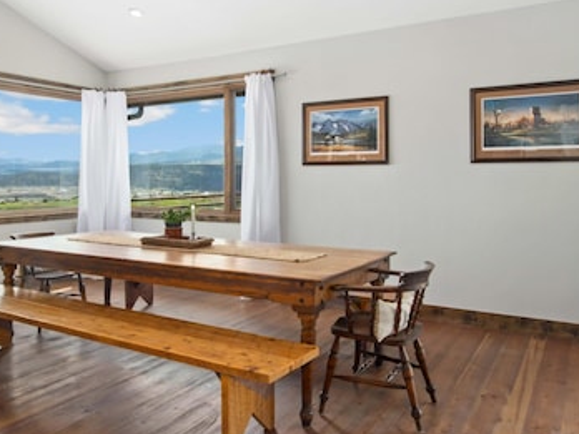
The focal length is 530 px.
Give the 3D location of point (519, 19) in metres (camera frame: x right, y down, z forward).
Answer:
(1.83, -1.58, 4.33)

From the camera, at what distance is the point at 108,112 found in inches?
258

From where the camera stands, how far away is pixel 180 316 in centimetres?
467

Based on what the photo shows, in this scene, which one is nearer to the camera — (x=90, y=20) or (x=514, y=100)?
(x=514, y=100)

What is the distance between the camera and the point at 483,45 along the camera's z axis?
4470 mm

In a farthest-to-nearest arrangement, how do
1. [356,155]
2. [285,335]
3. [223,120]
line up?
[223,120] > [356,155] > [285,335]

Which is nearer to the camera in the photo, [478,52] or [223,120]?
[478,52]

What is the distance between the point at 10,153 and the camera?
582 centimetres

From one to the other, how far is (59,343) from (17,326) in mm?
708

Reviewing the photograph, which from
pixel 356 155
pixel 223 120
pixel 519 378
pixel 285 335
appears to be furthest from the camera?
pixel 223 120

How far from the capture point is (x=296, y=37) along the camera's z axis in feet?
17.4

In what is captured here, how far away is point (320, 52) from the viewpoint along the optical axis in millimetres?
5261

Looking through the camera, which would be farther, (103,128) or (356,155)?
(103,128)

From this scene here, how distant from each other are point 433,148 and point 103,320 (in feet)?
10.2

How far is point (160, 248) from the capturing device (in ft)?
12.2

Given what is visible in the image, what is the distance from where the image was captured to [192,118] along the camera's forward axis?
640cm

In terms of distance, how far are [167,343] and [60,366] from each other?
129cm

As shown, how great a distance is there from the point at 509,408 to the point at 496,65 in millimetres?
2781

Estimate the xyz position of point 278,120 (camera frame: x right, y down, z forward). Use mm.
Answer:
(-121, -1006, 5544)

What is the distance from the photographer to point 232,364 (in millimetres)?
2258

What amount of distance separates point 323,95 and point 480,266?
7.14 ft

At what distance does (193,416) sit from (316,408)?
651mm

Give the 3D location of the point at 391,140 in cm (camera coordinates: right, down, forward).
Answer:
(93, -70, 491)
